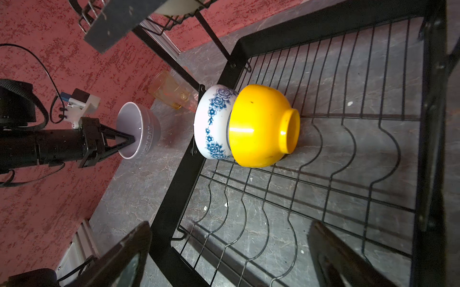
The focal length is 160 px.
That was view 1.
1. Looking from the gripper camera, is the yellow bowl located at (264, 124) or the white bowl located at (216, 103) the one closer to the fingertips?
yellow bowl
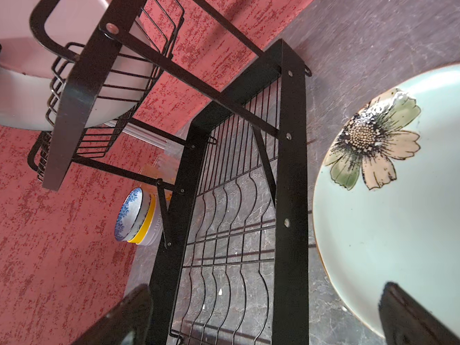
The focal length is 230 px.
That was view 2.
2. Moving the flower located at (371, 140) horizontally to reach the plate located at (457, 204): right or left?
right
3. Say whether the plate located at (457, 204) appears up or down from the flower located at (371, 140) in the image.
down
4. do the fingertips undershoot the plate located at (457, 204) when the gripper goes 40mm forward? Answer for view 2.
Yep
